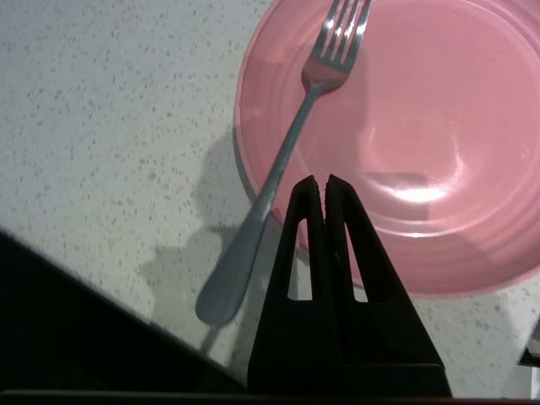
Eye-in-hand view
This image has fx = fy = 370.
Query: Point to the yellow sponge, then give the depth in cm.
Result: not visible
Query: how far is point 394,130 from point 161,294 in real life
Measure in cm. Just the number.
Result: 15.8
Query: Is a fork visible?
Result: yes
